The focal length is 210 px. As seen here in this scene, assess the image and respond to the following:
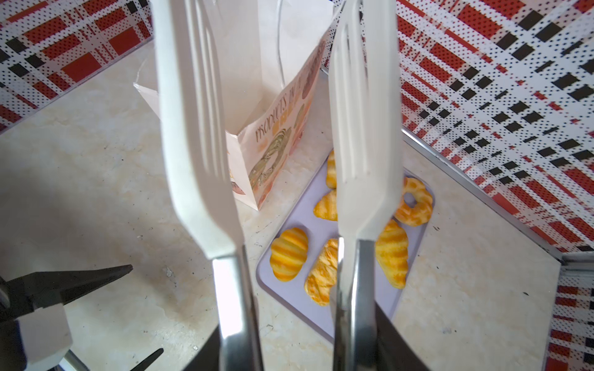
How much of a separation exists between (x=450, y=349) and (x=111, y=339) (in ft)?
1.974

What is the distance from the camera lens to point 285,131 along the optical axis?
0.902ft

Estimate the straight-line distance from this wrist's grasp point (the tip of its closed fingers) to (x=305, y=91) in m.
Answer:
0.243

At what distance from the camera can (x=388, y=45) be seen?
63mm

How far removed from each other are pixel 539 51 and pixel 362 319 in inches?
19.90

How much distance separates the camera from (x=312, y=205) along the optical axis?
449 mm

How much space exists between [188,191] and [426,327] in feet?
1.726

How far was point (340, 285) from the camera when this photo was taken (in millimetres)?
67

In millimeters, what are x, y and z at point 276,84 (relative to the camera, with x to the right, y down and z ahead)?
(-48, -175, 402)

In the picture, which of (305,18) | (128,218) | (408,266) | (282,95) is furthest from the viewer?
(408,266)

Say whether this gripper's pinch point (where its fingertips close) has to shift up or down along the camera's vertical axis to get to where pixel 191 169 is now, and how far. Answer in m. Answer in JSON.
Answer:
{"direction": "up", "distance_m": 0.053}

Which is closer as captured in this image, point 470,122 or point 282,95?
point 282,95

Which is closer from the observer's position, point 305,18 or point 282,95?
point 282,95

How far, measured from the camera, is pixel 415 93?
1.677 feet

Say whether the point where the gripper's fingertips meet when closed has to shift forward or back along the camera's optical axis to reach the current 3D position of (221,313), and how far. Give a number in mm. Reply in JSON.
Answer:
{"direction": "back", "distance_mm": 40}

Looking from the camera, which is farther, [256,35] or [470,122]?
[470,122]

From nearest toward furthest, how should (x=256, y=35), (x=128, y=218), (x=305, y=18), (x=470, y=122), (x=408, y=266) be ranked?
(x=305, y=18), (x=256, y=35), (x=128, y=218), (x=408, y=266), (x=470, y=122)

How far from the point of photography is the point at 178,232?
0.394 meters

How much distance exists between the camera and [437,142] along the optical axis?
22.19 inches

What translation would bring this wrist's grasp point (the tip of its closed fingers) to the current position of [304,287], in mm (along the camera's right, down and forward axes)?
(7, 131, 286)

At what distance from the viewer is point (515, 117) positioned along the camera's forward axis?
1.363ft

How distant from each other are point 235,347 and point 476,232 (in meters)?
0.618

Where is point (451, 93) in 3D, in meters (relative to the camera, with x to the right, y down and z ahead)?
(0.332, -0.181, 0.459)

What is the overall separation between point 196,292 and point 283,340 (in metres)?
0.175

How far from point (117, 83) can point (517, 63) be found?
79.5cm

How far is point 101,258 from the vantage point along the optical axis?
0.362 m

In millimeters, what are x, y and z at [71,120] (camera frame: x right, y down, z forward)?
(-473, -117, 428)
